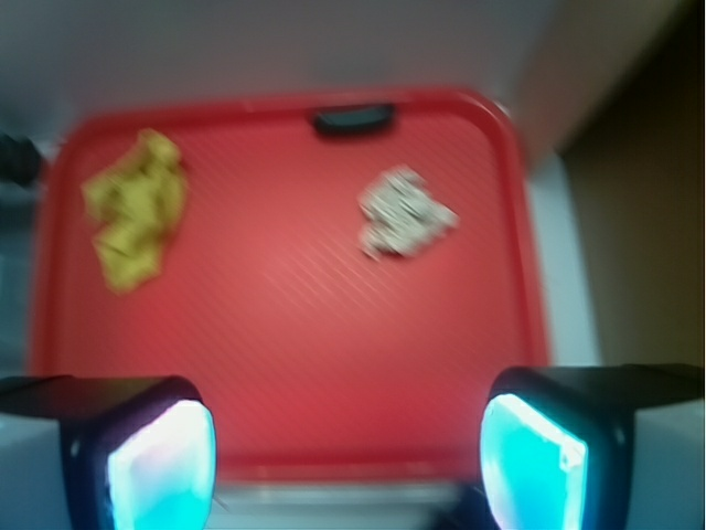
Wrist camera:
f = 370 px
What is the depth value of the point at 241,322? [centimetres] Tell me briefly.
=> It's roughly 29.1 cm from the lens.
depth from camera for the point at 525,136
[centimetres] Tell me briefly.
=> The point at 525,136 sits about 29.1 cm away.
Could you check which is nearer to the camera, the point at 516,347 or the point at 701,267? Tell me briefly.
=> the point at 701,267
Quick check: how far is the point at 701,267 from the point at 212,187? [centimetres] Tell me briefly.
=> The distance is about 34.5 cm.
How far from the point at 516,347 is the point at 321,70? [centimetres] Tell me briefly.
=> My estimate is 27.3 cm.
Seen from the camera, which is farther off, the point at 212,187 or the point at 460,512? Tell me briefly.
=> My answer is the point at 212,187.
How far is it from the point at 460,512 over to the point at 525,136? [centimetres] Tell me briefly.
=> Approximately 29.9 cm.
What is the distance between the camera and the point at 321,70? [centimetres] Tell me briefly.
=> Roughly 29.6 cm from the viewpoint.
